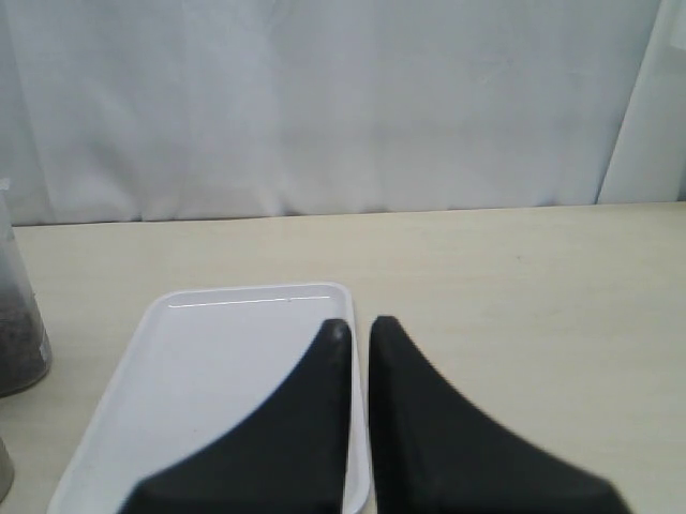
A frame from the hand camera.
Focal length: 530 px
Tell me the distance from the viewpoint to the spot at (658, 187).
703 mm
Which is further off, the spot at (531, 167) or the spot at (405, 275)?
the spot at (531, 167)
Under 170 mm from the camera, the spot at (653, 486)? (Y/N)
N
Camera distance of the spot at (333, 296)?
531 mm
